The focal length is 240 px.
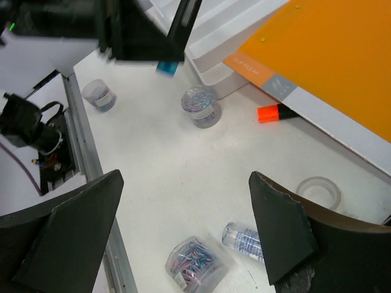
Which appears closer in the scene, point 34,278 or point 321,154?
point 34,278

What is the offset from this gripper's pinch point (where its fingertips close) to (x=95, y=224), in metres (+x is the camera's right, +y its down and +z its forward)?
(-0.040, 0.018, -0.038)

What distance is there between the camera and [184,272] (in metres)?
0.28

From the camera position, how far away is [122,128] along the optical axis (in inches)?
20.53

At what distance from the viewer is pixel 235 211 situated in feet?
1.13

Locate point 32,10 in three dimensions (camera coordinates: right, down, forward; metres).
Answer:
(-0.181, -0.155, 0.262)

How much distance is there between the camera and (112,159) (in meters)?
0.49

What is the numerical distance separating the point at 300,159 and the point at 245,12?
377 millimetres

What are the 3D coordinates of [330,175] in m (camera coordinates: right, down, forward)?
(0.180, 0.033, 0.317)

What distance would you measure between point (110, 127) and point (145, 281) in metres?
0.33

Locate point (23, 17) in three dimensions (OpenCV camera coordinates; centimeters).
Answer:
(-19.3, -14.8, 26.6)

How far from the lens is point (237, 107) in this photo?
1.400 ft

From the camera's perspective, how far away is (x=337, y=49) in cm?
35.4

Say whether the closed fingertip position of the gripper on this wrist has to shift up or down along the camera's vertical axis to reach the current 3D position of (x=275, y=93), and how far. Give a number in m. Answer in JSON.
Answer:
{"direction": "up", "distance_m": 0.100}

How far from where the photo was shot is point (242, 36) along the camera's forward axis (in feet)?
1.53

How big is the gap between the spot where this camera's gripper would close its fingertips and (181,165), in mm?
268

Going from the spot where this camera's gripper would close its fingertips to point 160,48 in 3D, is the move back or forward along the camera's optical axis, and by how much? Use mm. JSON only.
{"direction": "forward", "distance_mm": 154}

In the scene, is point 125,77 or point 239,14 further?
point 125,77

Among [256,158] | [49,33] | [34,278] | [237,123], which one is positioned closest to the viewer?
[34,278]

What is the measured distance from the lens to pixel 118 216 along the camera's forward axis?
16.55 inches

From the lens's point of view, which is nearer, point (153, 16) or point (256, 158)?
point (256, 158)

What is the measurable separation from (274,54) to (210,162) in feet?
0.66

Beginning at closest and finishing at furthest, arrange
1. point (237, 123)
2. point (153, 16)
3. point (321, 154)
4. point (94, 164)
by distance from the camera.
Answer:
point (321, 154) → point (237, 123) → point (94, 164) → point (153, 16)

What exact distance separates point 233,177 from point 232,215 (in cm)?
5.8

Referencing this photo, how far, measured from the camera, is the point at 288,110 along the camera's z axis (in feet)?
1.21

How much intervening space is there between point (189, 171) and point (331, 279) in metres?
0.34

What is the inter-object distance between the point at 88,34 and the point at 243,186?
28.7 cm
